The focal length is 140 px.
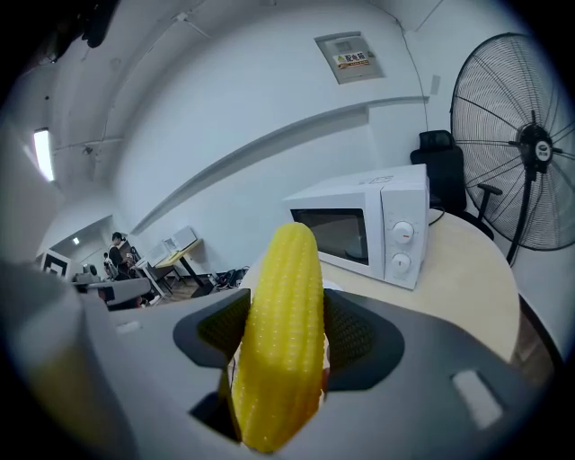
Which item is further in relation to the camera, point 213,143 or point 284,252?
point 213,143

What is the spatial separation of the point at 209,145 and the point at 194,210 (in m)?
0.940

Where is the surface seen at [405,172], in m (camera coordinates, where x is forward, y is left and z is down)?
(0.265, -0.298, -0.132)

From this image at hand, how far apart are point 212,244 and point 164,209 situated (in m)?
1.050

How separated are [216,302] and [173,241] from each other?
83.56 inches

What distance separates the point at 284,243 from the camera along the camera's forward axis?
0.309 ft

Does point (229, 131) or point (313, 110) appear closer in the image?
point (313, 110)

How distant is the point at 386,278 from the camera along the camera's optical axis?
0.287 metres

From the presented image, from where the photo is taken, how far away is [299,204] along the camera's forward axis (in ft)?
1.412

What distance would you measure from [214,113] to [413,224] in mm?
1637

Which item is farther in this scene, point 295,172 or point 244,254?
point 244,254

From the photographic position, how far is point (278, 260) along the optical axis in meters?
0.086

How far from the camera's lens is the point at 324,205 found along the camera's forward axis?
35.1 cm

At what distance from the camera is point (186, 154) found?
1.199 meters

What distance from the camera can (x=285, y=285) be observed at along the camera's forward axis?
74 millimetres

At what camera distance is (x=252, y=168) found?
130.2cm

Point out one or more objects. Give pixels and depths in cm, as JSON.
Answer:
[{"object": "corn cob", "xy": [283, 333], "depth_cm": 5.9}]

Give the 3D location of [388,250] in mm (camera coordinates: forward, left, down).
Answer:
(252, -220, 55)
